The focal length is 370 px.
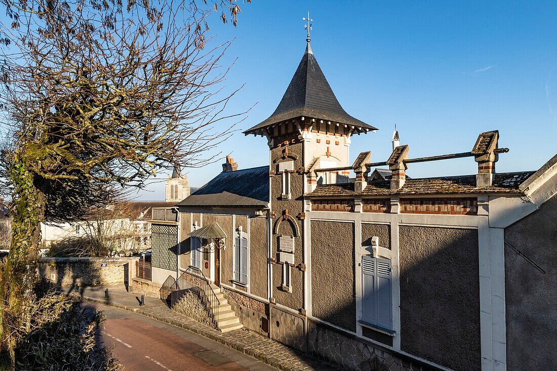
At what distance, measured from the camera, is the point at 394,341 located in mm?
8266

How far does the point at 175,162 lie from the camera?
7227mm

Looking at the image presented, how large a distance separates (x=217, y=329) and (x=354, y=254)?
6.93 m

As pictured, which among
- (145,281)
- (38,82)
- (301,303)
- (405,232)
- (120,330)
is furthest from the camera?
(145,281)

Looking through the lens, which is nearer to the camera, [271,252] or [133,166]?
[133,166]

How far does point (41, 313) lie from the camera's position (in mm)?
6430

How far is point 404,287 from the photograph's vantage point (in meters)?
8.14

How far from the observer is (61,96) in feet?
21.8

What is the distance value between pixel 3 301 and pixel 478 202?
28.2 feet

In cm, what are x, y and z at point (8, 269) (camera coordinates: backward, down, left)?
(-634, 146, 468)

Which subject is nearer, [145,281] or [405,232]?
[405,232]

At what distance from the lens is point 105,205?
38.7 ft

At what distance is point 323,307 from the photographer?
10.4m

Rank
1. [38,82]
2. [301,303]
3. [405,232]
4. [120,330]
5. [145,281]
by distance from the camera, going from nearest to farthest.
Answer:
[38,82], [405,232], [301,303], [120,330], [145,281]

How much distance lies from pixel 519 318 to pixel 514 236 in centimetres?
143

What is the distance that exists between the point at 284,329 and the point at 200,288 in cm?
474

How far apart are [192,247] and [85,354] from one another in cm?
1049

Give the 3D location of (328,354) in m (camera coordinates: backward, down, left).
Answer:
(-10.12, 4.67, -1.38)

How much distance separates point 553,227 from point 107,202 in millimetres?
11406

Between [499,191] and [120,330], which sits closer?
[499,191]

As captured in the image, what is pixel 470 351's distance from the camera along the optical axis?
275 inches

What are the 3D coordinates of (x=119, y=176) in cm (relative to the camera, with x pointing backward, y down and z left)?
(-773, -18, 337)

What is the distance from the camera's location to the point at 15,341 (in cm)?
609
